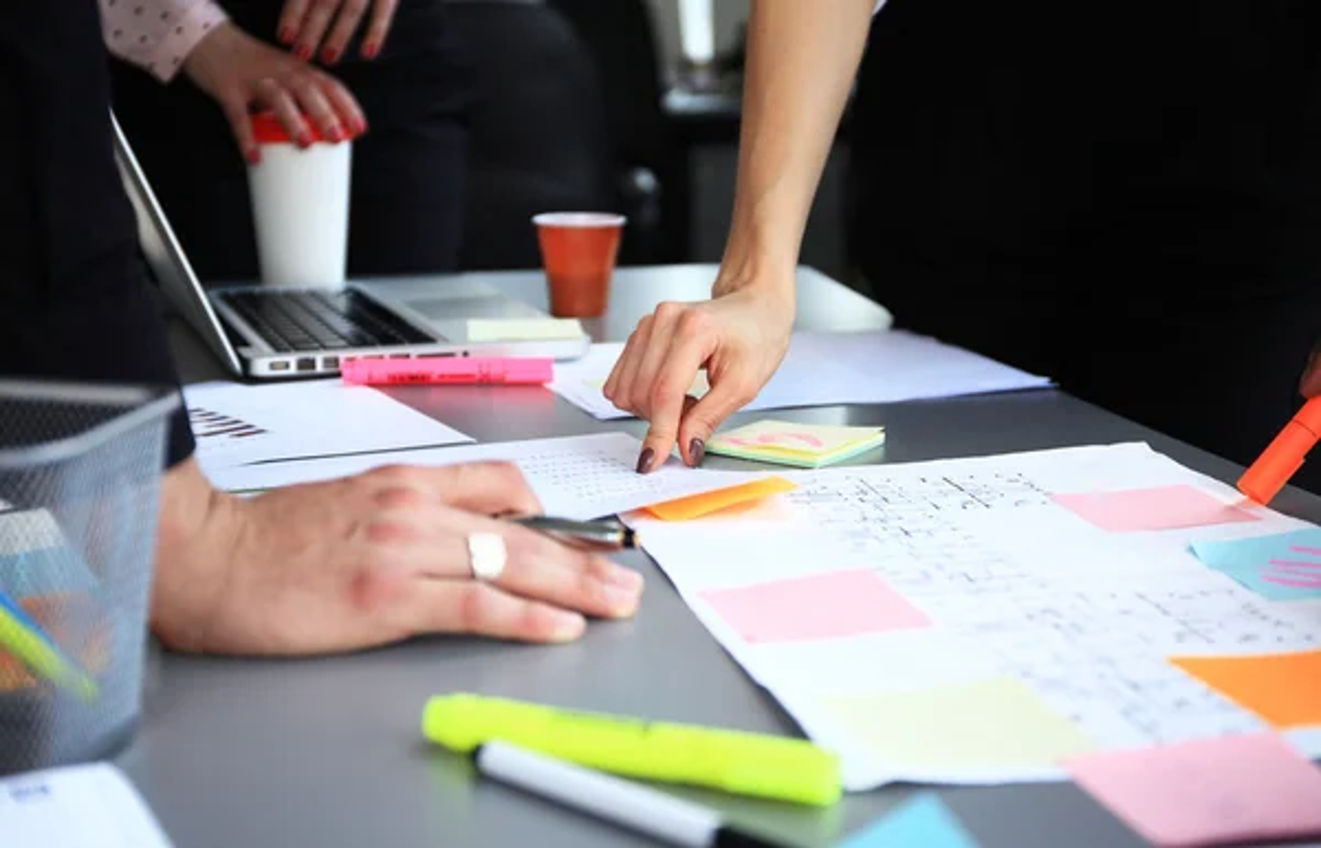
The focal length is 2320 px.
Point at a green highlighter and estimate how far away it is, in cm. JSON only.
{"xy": [643, 747], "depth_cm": 76.5}
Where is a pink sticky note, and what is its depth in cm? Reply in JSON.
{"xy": [815, 609], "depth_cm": 89.0}
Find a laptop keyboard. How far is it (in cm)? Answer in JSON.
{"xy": [320, 320], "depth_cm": 134.9}
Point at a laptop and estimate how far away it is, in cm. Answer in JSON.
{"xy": [333, 311], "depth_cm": 137.8}
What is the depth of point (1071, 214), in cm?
135.2
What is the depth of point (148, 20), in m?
1.53
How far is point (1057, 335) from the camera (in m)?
1.38
